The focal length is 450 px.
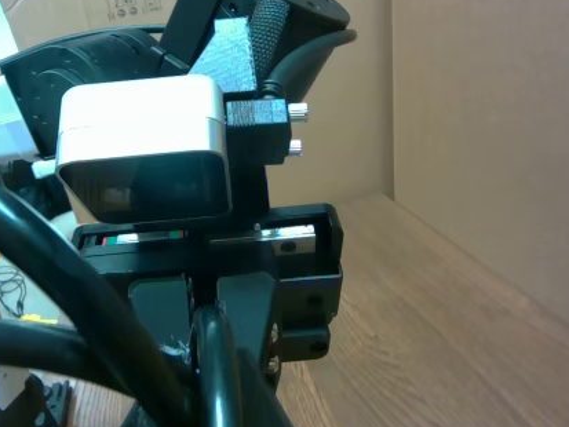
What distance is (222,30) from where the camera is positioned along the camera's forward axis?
0.600 feet

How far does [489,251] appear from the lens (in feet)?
2.719

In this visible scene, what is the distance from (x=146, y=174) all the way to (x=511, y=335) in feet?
2.387

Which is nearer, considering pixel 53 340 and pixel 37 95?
pixel 53 340

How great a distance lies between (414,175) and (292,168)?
0.925 feet

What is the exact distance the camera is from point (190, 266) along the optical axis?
15.1 centimetres

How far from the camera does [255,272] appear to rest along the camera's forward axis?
0.499ft

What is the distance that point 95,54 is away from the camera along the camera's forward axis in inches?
8.44

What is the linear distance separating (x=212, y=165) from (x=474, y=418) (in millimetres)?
602

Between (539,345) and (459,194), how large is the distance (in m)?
0.293

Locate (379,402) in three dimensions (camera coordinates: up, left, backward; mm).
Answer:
(-251, -123, -619)

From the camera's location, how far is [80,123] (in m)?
0.099

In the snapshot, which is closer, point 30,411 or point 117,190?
point 117,190

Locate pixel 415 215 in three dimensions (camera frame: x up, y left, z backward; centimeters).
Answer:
(-0.4, -28.7, -105.1)

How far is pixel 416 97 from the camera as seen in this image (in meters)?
0.932

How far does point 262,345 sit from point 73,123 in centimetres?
8.2

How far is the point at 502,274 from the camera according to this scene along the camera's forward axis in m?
0.816

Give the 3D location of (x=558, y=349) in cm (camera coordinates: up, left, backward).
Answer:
(-18.7, -37.4, -67.6)

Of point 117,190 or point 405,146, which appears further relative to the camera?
point 405,146

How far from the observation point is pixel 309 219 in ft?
0.551

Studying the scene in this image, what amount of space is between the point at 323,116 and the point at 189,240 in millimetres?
954

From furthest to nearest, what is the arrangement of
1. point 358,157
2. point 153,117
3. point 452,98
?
point 358,157
point 452,98
point 153,117

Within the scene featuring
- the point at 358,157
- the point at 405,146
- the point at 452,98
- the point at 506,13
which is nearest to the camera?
the point at 506,13
